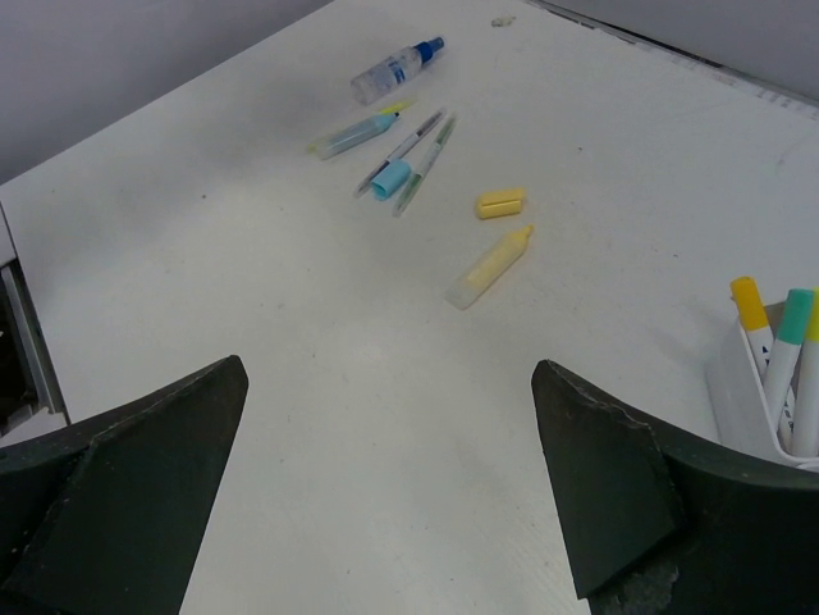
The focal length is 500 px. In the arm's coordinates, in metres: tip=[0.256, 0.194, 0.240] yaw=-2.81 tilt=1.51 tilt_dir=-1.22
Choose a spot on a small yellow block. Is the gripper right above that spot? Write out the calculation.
Small yellow block: at (495, 204)
Where the gripper would land: (458, 534)
Gap right in the picture ≈ 0.049 m
Gap up in the picture ≈ 0.276 m
Picture right, in the arm's axes = (cos(yaw), sin(yaw)) = (cos(-2.81), sin(-2.81)) = (-0.946, -0.326)
Picture up, in the arm's axes = (-sin(yaw), cos(yaw)) = (0.326, -0.946)
Move = gap right * picture right + gap up * picture up = 0.049 * (-0.946, -0.326) + 0.276 * (0.326, -0.946) = (0.044, -0.277) m
Target = tip + move = (0.256, 0.194) + (0.044, -0.277) = (0.300, -0.083) m
Distance to move = sqrt(0.044^2 + (-0.277)^2) = 0.280 m
Lined up (within 0.02 m)? 0.280 >= 0.02, so no
